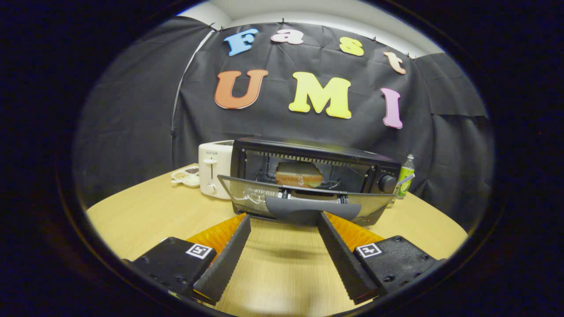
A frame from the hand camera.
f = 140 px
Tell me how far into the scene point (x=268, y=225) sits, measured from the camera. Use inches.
10.4 in.
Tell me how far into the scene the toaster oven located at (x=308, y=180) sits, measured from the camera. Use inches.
10.9 in.
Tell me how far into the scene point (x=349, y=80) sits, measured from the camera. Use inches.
29.2 in.
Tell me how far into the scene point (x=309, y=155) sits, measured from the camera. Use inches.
9.1 in.
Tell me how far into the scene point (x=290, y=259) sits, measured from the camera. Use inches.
6.9 in.
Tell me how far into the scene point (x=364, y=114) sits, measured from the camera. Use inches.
29.5 in.
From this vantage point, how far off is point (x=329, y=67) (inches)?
29.0 in.
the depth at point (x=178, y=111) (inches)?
28.9 in.
